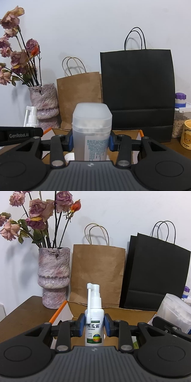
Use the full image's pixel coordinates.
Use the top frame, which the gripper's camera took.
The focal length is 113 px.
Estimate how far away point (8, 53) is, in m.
0.406
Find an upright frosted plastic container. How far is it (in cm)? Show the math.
Position in the image: (92, 127)
Opposite edges: (72, 131), (110, 132)
Size in the image = √((110 − 72)² + (132 − 131)²) = 38 px
Actual size ≈ 3.6 cm
Distance = focal length × actual size / size in the image = 113 × 3.6 / 38 = 10.7 cm
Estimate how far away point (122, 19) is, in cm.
38.9
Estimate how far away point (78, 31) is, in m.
0.456
